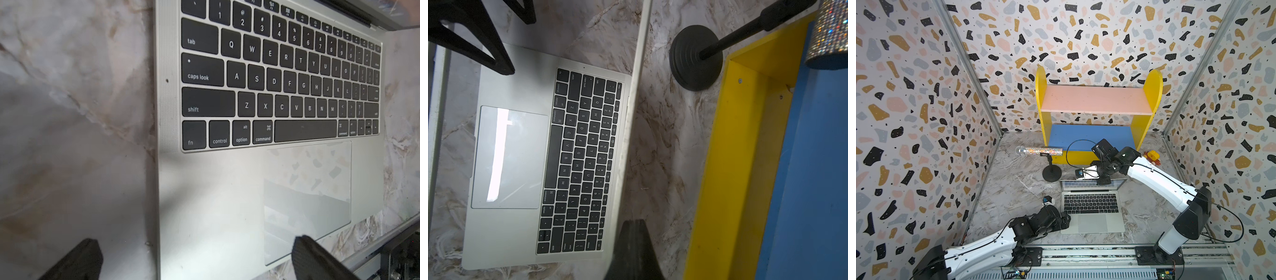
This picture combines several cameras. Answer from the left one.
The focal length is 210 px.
[INFO] the trackpad at [308, 194] horizontal offset from tool tip: 10 cm right
[INFO] depth reading for the trackpad at [308, 194]: 19 cm
